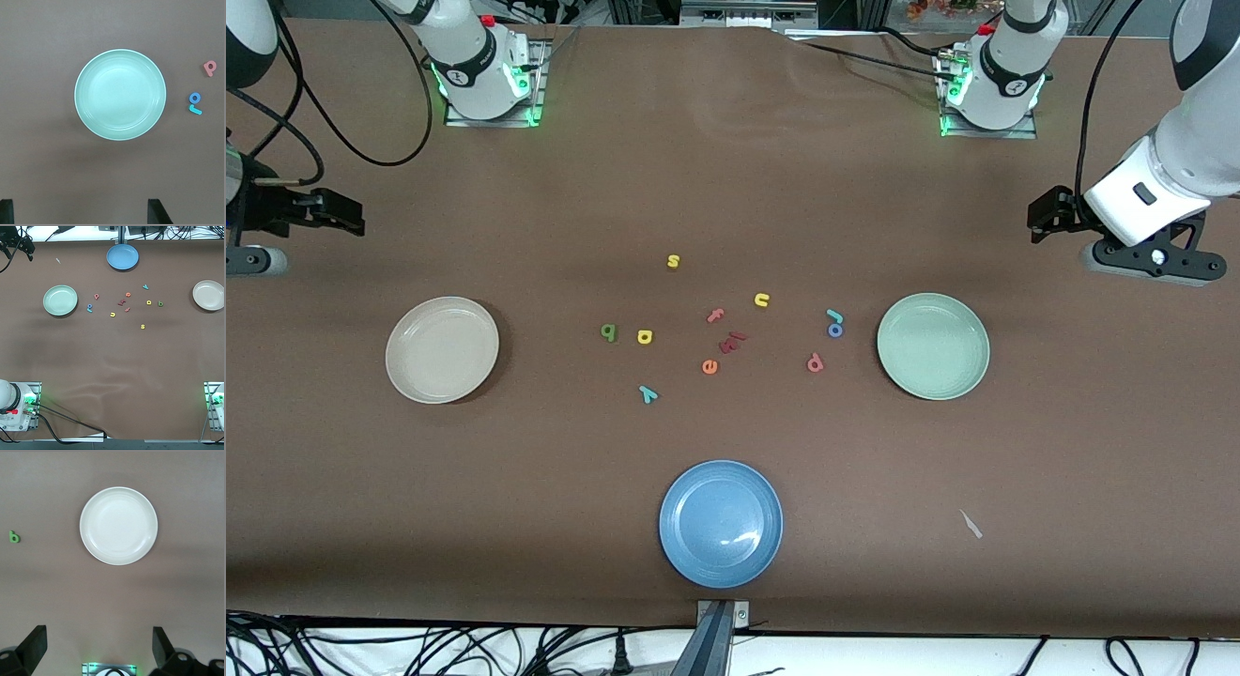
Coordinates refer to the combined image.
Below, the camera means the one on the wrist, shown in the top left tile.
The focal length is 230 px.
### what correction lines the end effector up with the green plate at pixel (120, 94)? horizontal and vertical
6.4 cm to the right, then 8.4 cm up

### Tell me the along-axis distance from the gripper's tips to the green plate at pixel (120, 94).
around 35.3 cm

